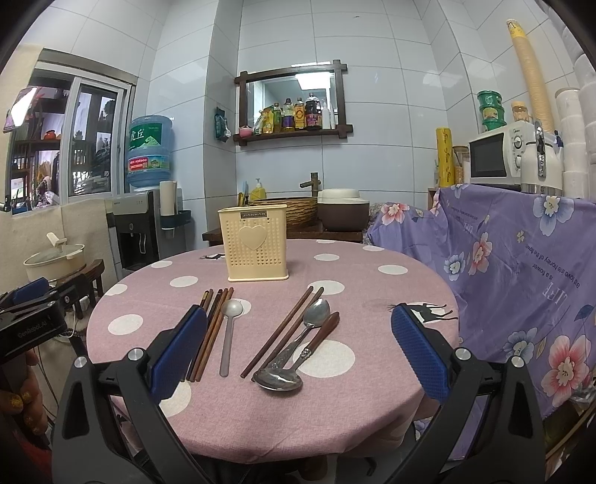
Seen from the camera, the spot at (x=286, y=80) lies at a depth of 1297 mm.
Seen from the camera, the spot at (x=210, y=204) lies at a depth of 1203 mm.
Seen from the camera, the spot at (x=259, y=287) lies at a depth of 450 mm.
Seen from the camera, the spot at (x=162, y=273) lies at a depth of 527 mm.
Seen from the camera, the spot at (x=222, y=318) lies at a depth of 327 mm.
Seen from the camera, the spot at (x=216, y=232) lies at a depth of 1137 mm.
